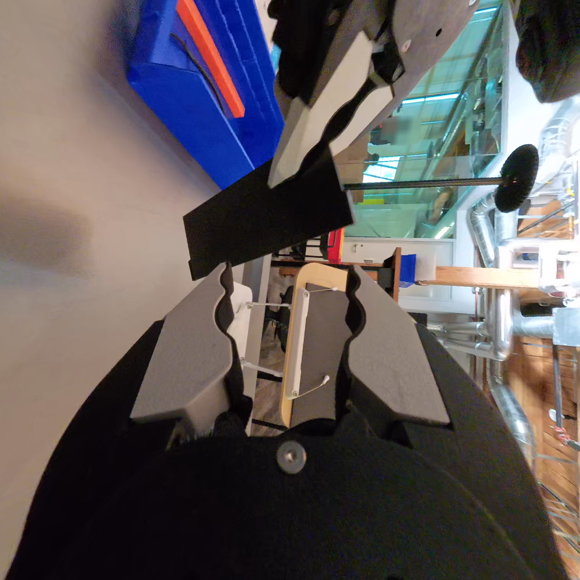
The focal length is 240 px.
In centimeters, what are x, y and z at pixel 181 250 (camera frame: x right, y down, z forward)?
(-17.3, -6.3, 38.7)

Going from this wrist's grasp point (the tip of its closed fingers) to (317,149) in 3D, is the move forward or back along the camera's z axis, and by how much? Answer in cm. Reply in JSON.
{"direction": "forward", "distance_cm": 2.5}

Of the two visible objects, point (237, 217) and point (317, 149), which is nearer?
point (317, 149)

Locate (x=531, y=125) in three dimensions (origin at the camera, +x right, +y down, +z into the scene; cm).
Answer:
(258.2, -176.4, 260.5)

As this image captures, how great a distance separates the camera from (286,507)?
0.141 ft

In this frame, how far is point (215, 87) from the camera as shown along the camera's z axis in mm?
437

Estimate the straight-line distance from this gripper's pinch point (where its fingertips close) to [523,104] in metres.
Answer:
4.100

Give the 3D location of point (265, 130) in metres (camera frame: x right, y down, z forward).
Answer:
(-0.054, -0.357, 0.545)

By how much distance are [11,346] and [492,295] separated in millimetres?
3622

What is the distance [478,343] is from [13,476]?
152.22 inches

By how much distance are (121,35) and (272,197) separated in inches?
11.04

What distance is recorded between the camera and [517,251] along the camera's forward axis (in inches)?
105.44

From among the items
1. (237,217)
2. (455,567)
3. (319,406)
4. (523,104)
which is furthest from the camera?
(523,104)

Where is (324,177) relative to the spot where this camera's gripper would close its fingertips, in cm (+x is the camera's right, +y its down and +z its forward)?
(2.4, -6.6, 2.3)

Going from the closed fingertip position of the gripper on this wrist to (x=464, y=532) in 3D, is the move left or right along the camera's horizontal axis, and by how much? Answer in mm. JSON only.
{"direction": "right", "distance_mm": 28}

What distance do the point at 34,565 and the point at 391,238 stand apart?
449.4 centimetres

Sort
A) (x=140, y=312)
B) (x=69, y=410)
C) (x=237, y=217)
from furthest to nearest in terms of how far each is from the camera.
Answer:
(x=140, y=312), (x=69, y=410), (x=237, y=217)

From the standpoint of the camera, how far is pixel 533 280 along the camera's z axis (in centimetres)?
238.6

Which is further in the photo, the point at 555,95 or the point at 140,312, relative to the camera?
the point at 140,312

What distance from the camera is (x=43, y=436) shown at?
228 millimetres

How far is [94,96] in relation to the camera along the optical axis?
25.1 cm

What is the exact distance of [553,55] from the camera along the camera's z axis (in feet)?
0.306

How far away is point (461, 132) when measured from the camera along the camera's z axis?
4636 mm

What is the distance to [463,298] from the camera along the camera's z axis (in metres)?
3.692

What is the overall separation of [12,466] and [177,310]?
0.266m

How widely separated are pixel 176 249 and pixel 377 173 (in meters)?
5.346
